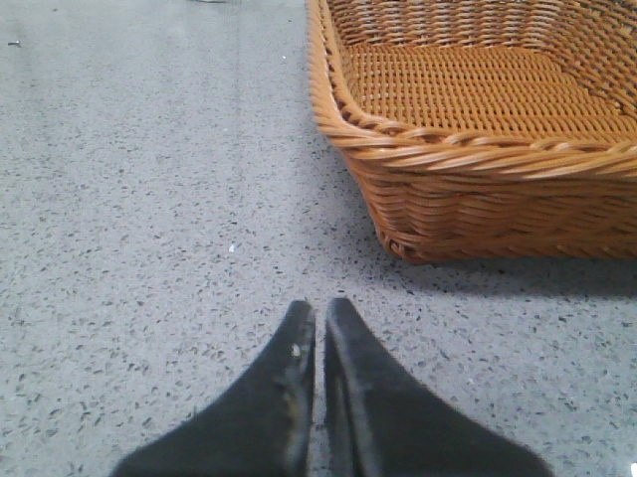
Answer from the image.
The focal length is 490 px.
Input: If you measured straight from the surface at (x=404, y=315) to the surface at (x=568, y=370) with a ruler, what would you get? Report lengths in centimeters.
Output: Around 5.6 cm.
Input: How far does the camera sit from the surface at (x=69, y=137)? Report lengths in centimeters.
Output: Around 28.8 cm.
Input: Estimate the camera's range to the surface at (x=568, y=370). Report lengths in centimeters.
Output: Around 16.4 cm.
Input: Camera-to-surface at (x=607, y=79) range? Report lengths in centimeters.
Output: Around 34.4 cm.
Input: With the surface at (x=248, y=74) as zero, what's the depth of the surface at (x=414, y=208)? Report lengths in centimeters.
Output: Around -21.8 cm.
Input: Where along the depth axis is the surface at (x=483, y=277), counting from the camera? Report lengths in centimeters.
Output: Around 20.1 cm.
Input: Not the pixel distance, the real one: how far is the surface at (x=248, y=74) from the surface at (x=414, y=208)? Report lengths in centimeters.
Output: Around 26.1 cm.
